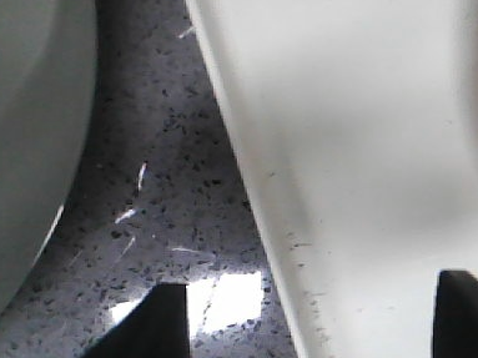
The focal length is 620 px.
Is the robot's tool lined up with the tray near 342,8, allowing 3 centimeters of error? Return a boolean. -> False
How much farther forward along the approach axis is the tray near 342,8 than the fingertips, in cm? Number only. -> 11.1
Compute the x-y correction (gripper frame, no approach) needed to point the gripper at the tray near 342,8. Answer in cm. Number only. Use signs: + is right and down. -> [1.4, -4.4]
